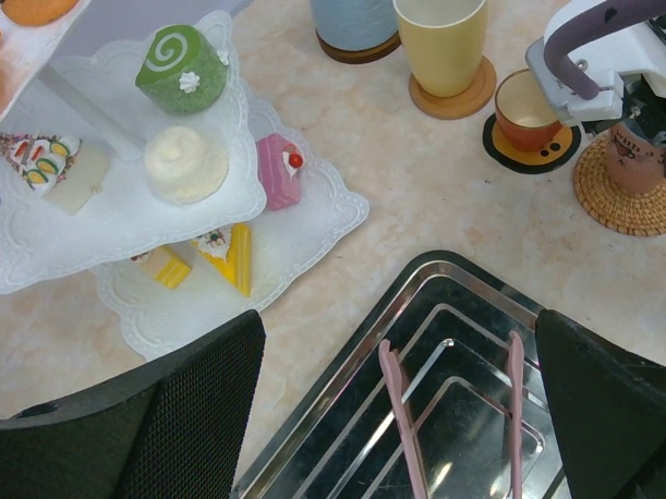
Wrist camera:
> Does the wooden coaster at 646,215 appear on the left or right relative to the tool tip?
Right.
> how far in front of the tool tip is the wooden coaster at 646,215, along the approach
21.1 cm.
